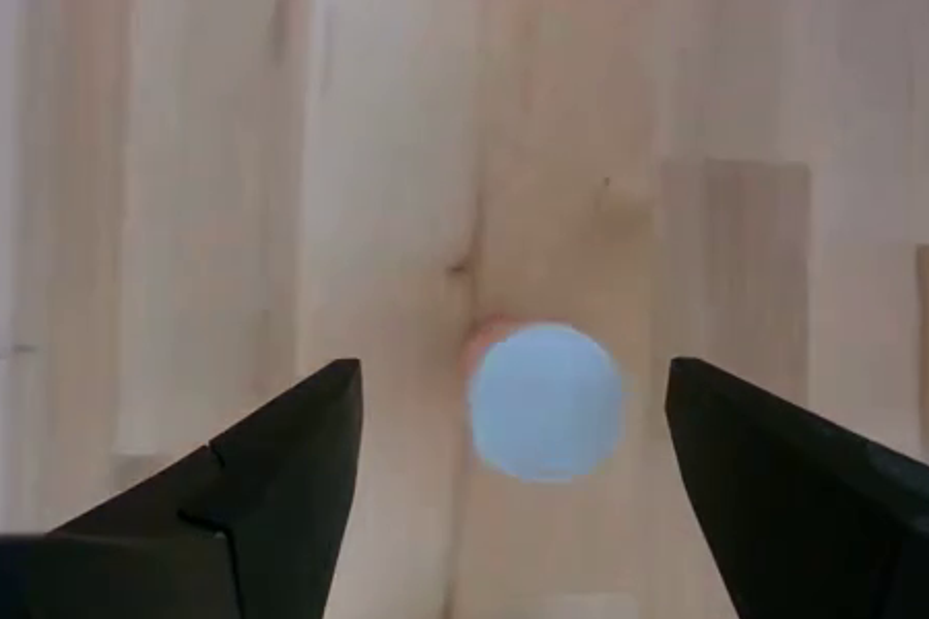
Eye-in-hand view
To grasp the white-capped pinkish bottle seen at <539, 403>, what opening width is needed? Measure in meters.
0.026 m
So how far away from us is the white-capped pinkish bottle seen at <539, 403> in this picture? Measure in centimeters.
11.2 cm
